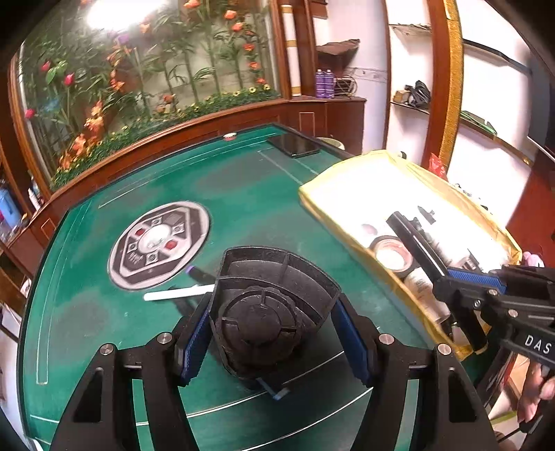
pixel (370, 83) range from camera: 1.14 m
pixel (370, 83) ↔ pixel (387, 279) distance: 1.65 m
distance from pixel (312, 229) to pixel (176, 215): 0.23 m
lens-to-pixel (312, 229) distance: 0.28 m
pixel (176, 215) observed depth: 0.34 m
